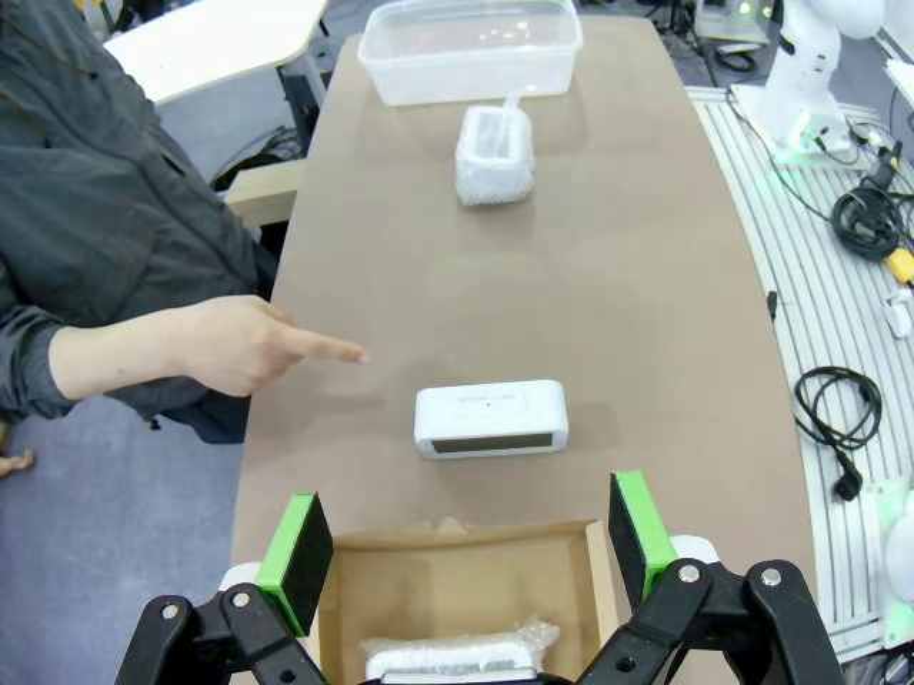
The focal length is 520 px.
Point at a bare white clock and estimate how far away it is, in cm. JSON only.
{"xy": [489, 417], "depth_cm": 44.3}
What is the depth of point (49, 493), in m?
1.539
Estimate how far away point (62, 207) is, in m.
0.444
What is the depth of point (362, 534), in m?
0.436
